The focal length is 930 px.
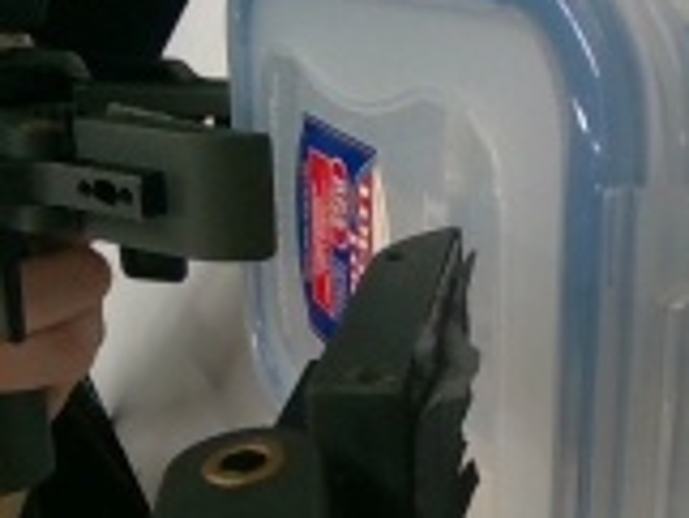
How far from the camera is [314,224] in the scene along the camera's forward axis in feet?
0.558

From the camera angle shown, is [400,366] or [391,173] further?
[391,173]

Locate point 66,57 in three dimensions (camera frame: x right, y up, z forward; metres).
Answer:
(-0.067, 0.051, 0.255)

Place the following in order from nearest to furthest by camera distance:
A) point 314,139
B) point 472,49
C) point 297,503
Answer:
point 297,503 < point 472,49 < point 314,139

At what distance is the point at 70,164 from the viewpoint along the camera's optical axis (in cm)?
19.2

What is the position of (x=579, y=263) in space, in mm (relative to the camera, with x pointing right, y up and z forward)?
(20, 0, 76)

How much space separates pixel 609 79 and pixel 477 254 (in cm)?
2.6

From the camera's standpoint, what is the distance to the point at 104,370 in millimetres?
412

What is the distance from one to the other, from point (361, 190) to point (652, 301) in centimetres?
6.9

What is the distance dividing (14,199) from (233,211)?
0.048 meters

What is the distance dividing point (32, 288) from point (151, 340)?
12.4 cm

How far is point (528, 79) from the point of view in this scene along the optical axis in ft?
0.273

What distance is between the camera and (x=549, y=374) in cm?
8.1

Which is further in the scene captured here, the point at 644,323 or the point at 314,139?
the point at 314,139

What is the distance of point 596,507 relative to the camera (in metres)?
0.078

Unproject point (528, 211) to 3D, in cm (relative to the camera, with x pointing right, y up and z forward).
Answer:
(1.7, 0.4, 8.3)

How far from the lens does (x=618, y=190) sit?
73 mm

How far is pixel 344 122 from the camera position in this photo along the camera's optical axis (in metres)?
0.144

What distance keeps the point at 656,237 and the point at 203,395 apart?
269 mm

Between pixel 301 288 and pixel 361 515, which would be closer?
pixel 361 515

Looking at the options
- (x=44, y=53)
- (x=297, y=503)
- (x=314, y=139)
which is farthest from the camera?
(x=44, y=53)

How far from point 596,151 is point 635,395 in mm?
21

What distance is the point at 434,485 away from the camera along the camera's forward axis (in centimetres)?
7.6
